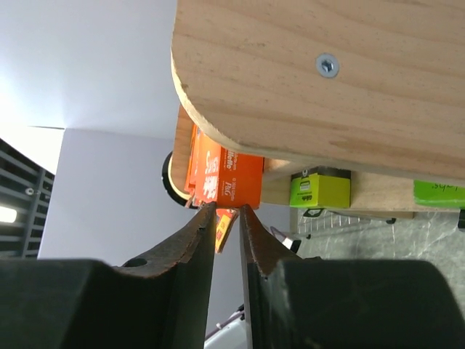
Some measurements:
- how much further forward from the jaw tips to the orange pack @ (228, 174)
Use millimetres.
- 14 mm
